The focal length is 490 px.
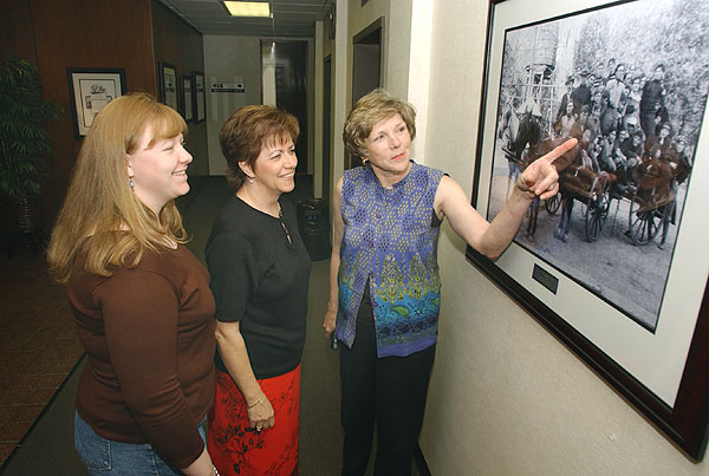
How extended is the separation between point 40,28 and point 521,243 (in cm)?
598

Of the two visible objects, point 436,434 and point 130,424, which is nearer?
point 130,424

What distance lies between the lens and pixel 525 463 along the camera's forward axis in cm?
130

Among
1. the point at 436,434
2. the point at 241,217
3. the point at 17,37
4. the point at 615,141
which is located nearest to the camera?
the point at 615,141

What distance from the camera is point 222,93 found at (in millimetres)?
9359

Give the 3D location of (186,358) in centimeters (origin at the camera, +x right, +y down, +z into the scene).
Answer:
(-40, 29, 115)

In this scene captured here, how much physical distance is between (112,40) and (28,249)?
247 centimetres

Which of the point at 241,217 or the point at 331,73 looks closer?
the point at 241,217

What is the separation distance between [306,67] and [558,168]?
8.73 m

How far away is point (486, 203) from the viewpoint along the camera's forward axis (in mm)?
1483

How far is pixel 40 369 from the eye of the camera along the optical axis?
3039mm

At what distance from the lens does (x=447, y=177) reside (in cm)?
159

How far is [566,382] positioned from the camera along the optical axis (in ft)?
3.65

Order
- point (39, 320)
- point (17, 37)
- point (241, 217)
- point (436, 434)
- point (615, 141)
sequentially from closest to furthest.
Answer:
1. point (615, 141)
2. point (241, 217)
3. point (436, 434)
4. point (39, 320)
5. point (17, 37)

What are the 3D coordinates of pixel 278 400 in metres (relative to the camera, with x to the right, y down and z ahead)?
(-0.25, 0.53, 1.59)

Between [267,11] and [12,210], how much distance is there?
12.5 ft

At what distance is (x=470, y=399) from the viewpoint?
5.56 feet

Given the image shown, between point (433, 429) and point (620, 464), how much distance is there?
1267mm

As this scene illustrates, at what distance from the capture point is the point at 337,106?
5.17m

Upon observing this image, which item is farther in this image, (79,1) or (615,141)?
(79,1)

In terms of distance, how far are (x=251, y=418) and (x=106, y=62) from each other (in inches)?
211

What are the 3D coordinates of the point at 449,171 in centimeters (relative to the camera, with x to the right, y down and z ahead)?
(36, -25, 184)

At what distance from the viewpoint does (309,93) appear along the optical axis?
9406 mm
